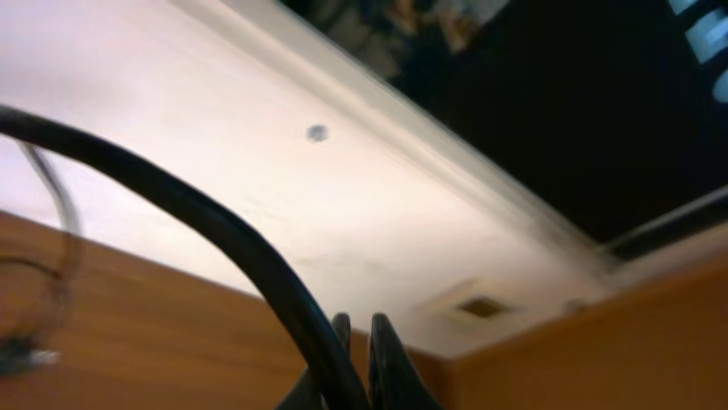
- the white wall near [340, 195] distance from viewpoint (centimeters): 42.7
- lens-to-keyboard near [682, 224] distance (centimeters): not visible
